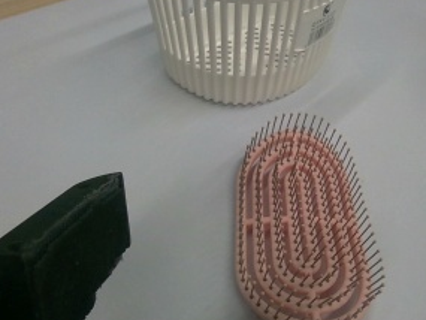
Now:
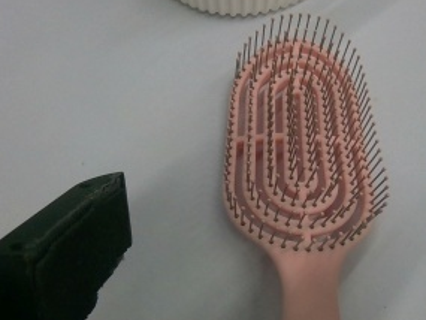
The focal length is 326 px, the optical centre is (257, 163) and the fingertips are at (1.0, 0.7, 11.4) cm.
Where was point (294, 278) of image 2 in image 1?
out of view
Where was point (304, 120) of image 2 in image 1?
[305, 204]
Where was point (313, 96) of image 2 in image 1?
[311, 181]
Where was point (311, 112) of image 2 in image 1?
[311, 197]
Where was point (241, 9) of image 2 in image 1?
[242, 99]
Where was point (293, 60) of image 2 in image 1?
[293, 149]
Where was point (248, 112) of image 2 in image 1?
[256, 197]
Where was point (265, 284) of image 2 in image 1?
out of view
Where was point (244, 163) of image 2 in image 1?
[255, 245]
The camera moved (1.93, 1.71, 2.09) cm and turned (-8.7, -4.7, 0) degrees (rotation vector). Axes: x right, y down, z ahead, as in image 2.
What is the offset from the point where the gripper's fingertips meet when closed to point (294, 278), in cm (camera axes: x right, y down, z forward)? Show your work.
In image 1: out of view, so can't triangulate
Estimated depth ≈ 12.2 cm
Right of the camera = (x - centre x) × depth / focal length = (294 - 257) × 12.2 / 326 = 1.4 cm
Down from the camera = (y - centre y) × depth / focal length = (278 - 163) × 12.2 / 326 = 4.3 cm
From the fingertips = (right, down, depth) - fingertips = (1.4, 4.3, 12.2) - (1.0, 0.7, 11.4) = (0.4, 3.6, 0.8) cm
Between the fingers? no
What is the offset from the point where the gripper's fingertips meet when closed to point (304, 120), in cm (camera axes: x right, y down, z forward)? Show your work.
In image 1: (305, 204)
Lens distortion: small
With the camera's turn undone = (305, 204) rotated by (8.7, 4.7, 0) degrees = (332, 155)
Shift in y = 155 - 120 = 35 px
Pixels from centre = 155 - 163 = -8 px
Depth = (focal length × move down - pixels from centre × move ahead) / shift = (326 × 1.71 - (-8) × 2.09) / 35 = (557.46 - (-16.72)) / 35 = 574.18 / 35 = 16.4 cm
Right of the camera = (x - centre x) × depth / focal length = (304 - 257) × 16.4 / 326 = 2.4 cm
Down from the camera = (y - centre y) × depth / focal length = (120 - 163) × 16.4 / 326 = -2.2 cm
From the fingertips = (right, down, depth) - fingertips = (2.4, -2.2, 16.4) - (1.0, 0.7, 11.4) = (1.4, -2.9, 5.0) cm
Between the fingers? no
